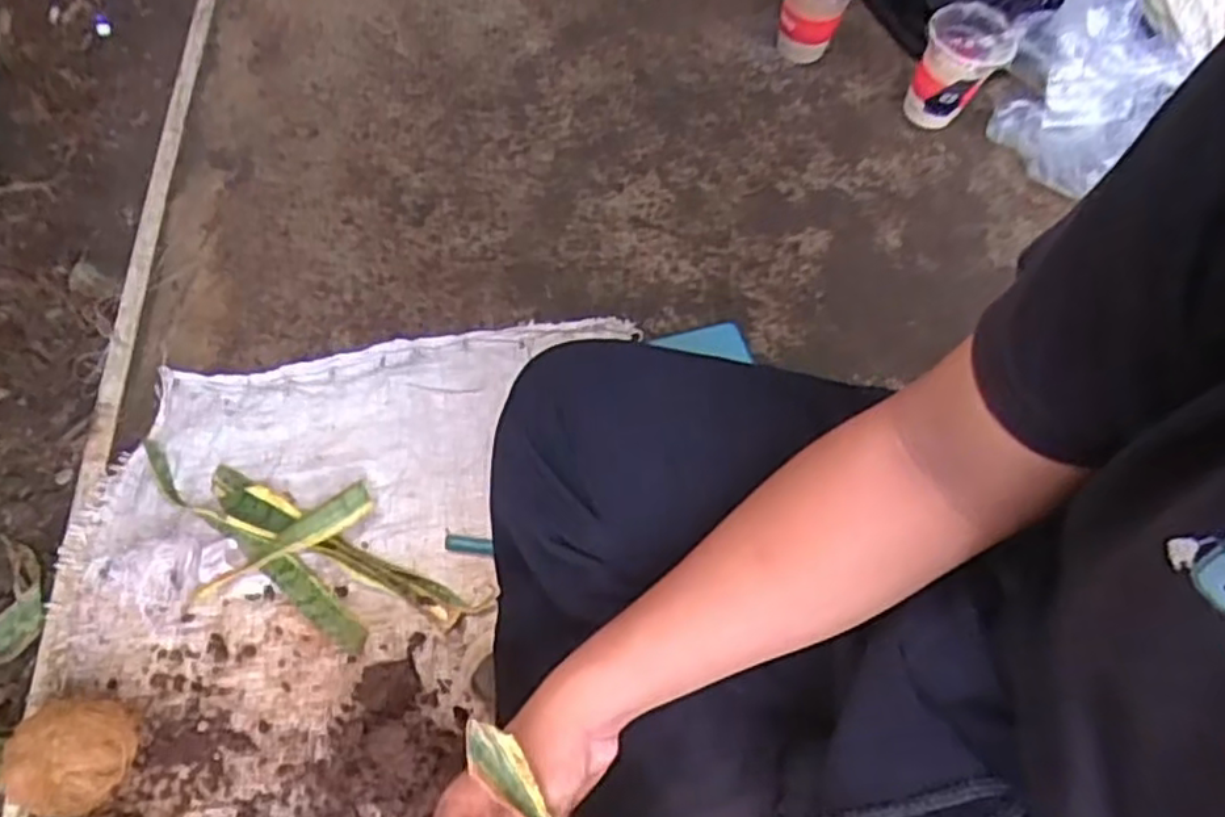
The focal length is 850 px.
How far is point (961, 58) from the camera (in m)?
0.900
